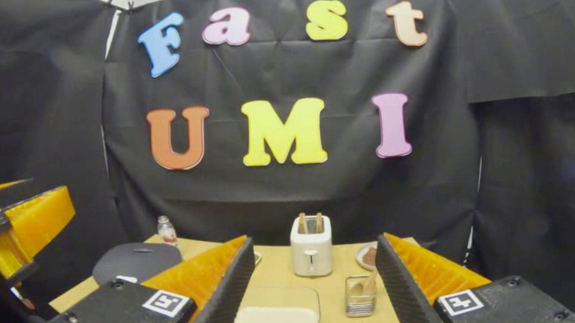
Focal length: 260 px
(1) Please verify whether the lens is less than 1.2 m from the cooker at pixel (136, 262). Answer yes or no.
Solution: yes
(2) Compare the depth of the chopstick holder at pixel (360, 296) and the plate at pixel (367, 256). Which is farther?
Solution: The plate is deeper.
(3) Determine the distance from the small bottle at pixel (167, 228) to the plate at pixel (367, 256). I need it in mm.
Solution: That's roughly 715 mm.
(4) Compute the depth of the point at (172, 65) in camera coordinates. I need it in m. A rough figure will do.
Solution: The depth is 1.03 m.
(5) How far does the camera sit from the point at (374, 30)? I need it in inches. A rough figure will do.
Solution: Estimated at 41 in.
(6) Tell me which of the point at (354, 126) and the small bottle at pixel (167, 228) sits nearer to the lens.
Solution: That's the small bottle at pixel (167, 228).
